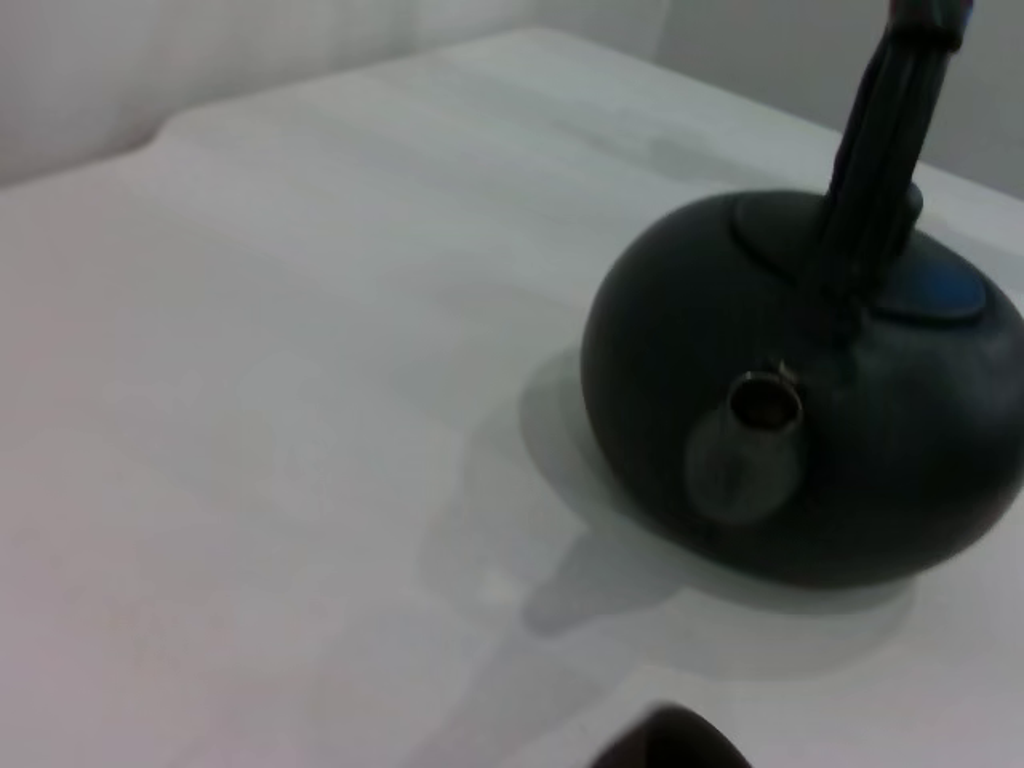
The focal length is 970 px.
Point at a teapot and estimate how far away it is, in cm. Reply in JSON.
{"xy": [762, 436], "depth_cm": 19.1}
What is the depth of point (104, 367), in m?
0.31
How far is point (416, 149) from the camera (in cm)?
51.8
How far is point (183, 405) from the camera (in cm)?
30.4
